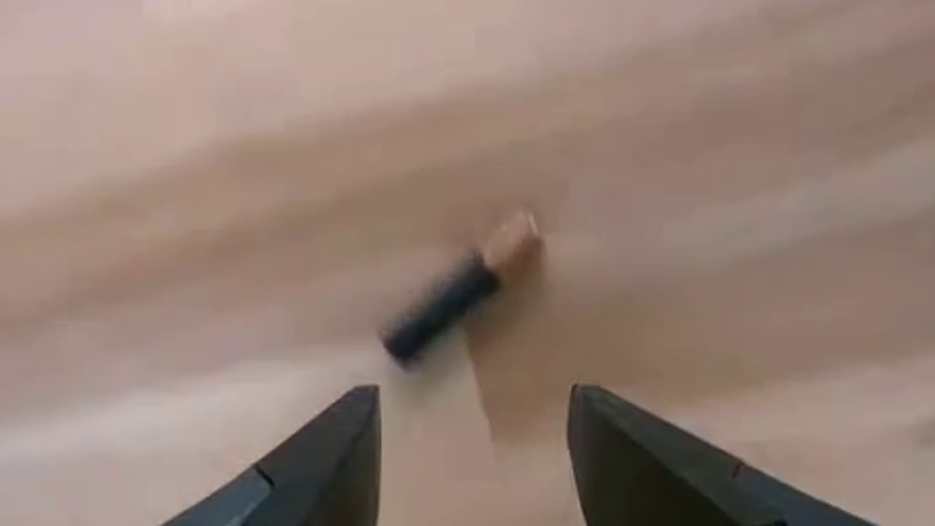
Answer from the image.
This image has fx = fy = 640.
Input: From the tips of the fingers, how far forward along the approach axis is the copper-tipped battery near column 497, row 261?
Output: The copper-tipped battery near column 497, row 261: 0.051 meters.
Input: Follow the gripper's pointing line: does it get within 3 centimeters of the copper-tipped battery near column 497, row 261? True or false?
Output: True.
